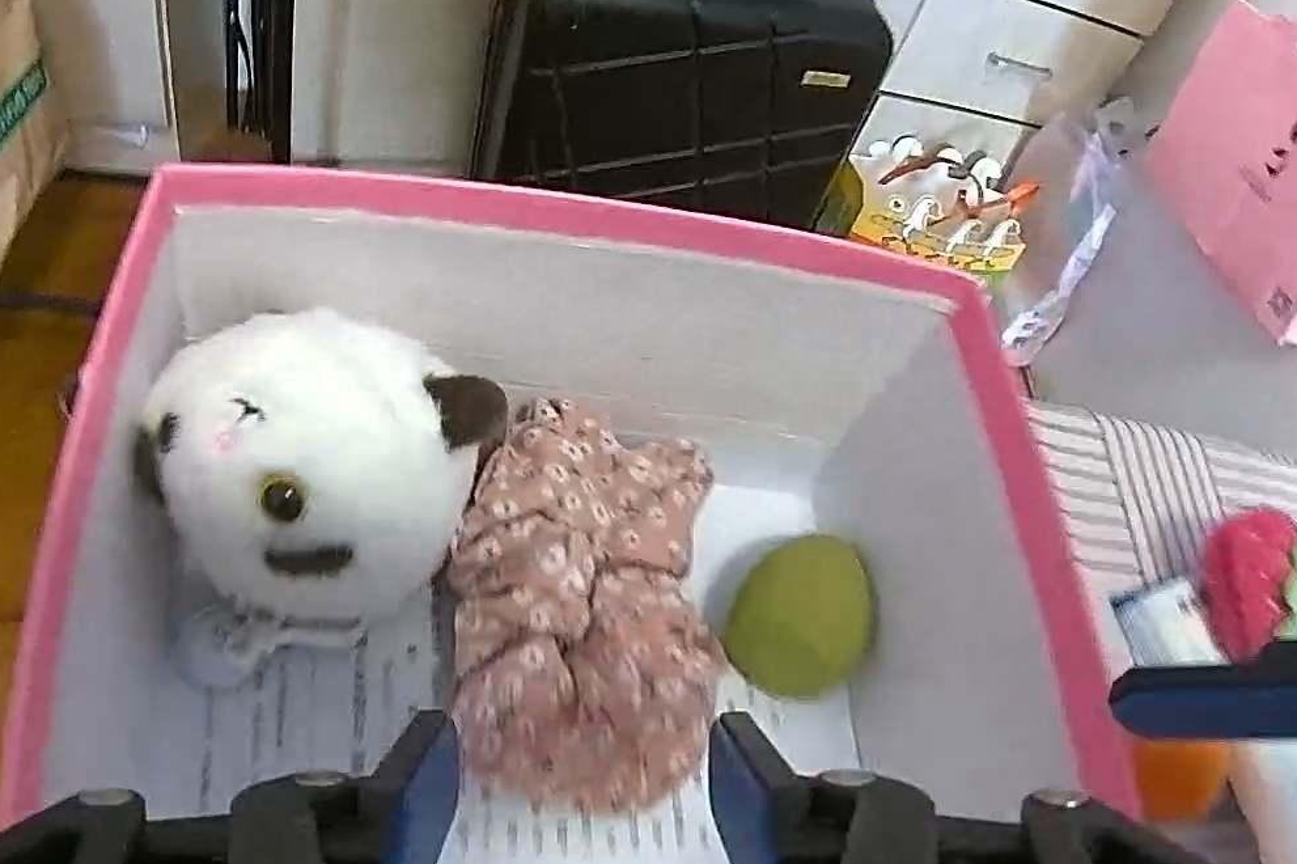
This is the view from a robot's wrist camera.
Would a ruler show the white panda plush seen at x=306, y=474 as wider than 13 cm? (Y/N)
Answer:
N
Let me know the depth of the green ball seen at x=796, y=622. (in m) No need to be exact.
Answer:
Estimated at 0.26 m.
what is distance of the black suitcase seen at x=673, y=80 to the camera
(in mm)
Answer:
Looks like 785 mm.
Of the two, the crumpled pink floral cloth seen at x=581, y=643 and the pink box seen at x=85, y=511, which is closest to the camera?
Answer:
The closer one is the pink box.
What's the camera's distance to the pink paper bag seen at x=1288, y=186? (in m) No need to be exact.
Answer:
Close to 0.74 m.
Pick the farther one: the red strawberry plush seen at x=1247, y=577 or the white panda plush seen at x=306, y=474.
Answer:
The red strawberry plush is further.
